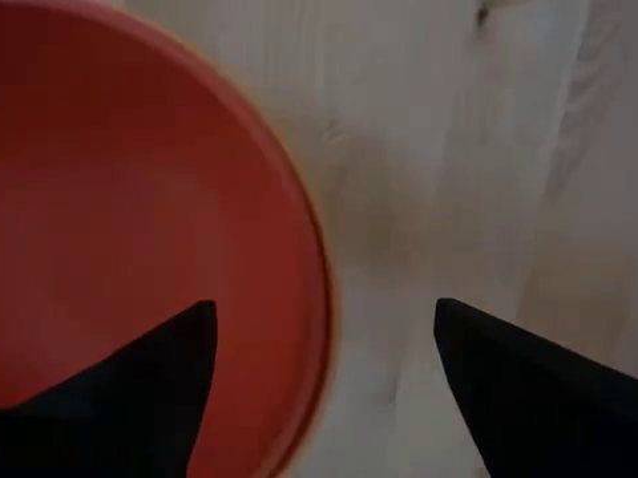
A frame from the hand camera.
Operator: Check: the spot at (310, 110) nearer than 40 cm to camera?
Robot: Yep.
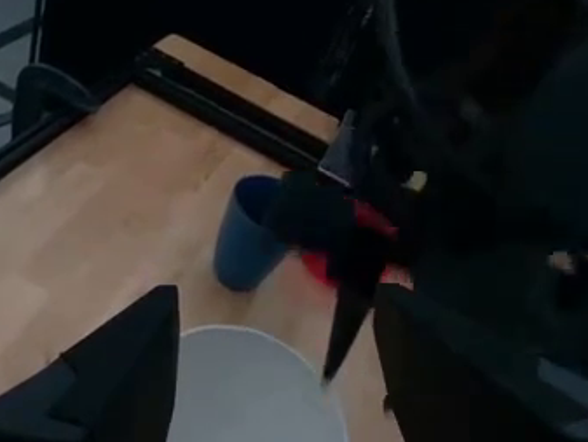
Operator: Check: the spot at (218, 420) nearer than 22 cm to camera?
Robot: Nope.
